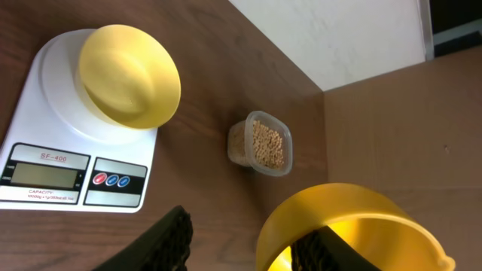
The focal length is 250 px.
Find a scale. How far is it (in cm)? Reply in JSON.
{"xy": [34, 120], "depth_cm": 24.3}
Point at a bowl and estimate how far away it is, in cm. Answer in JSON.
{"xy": [128, 75], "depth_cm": 30.8}
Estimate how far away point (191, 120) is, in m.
0.438
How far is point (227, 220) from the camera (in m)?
0.472
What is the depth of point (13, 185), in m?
0.229
